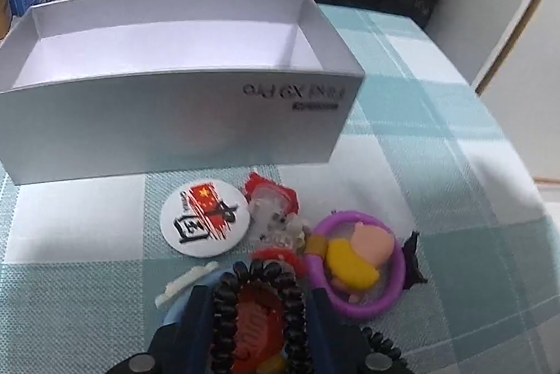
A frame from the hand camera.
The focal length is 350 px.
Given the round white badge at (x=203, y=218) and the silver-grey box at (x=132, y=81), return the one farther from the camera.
The round white badge is further away.

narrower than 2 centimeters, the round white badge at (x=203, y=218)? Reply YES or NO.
NO.

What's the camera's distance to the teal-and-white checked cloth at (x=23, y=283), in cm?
About 13.0 centimeters.

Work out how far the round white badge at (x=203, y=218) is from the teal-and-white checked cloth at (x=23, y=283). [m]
roughly 0.092 meters

